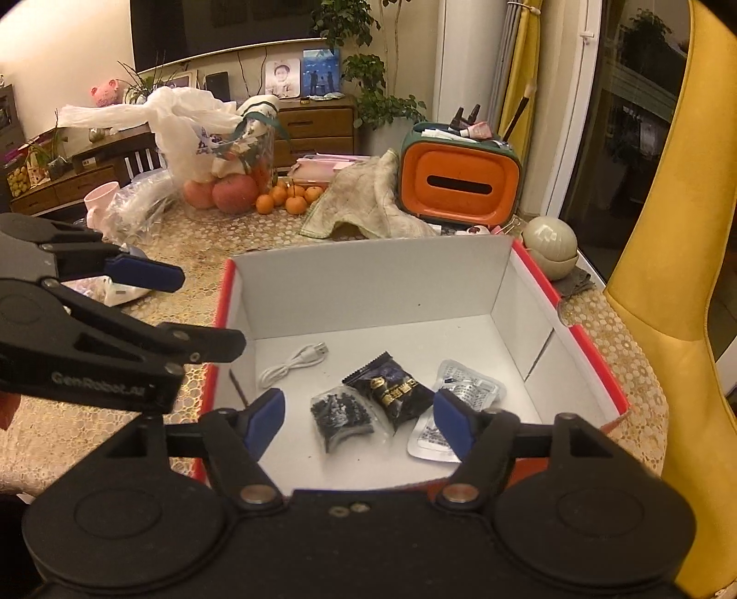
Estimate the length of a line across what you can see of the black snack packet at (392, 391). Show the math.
Real size ≈ 6.6 cm
Edges: (365, 365), (419, 416)
Apparent size = √((419 - 365)² + (416 - 365)²) = 74 px
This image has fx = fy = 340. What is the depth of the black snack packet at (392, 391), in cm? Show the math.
Depth = focal length × real size / apparent size = 340 × 6.6 / 74 = 30.3 cm
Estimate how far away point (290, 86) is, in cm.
155.4
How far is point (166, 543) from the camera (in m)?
0.04
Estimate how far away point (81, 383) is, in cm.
7.9
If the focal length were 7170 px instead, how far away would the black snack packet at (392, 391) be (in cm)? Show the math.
Depth = focal length × real size / apparent size = 7170 × 6.6 / 74 = 639.5 cm
